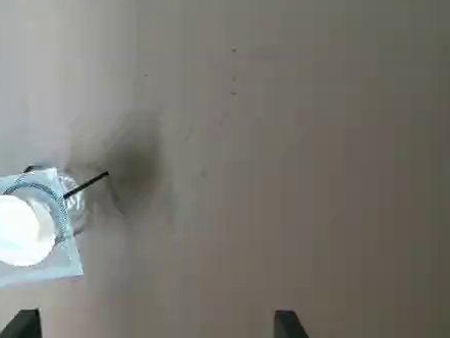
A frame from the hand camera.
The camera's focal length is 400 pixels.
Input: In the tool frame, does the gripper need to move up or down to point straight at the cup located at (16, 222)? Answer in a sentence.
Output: In the gripper's frame, pointing straight at the cup located at (16, 222) requires the gripper to move down.
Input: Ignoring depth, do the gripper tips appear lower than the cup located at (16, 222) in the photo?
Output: Yes.
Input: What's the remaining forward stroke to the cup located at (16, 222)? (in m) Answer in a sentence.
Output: Along the tool axis, the cup located at (16, 222) sits beyond the tool tip by 0.263 metres.
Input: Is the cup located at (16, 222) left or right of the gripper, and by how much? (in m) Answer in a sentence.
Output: Compared with the fingertips, the cup located at (16, 222) sits off to the side by 0.170 metres left.
